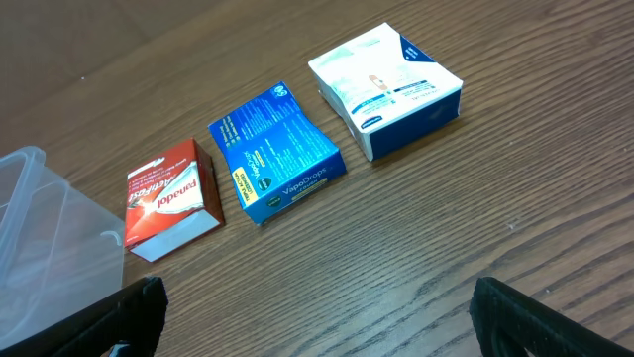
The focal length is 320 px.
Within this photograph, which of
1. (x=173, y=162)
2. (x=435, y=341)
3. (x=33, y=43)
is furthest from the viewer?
(x=33, y=43)

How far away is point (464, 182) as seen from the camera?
0.218 meters

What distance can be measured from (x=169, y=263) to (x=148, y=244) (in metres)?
0.026

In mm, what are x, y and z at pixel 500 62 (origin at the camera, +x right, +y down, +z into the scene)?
(158, -96, 269)

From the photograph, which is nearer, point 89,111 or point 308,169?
point 308,169

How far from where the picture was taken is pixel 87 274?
0.232 metres

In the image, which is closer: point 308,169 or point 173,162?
point 308,169

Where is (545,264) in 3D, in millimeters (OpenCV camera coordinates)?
(128, 48, 176)

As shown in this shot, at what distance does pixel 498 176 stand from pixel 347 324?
0.138 m

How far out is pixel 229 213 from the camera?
0.881ft

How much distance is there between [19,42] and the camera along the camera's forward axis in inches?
19.27

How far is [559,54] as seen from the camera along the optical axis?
0.837ft

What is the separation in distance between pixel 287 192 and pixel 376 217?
0.067m

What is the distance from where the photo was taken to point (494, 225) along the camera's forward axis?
0.196 metres

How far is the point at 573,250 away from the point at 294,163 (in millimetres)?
176

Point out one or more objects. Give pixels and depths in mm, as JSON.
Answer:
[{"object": "white box", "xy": [386, 87], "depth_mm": 237}, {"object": "red box", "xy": [169, 199], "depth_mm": 255}, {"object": "blue box", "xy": [278, 152], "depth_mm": 245}]

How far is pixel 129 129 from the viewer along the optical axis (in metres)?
0.396

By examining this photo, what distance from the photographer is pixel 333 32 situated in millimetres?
376
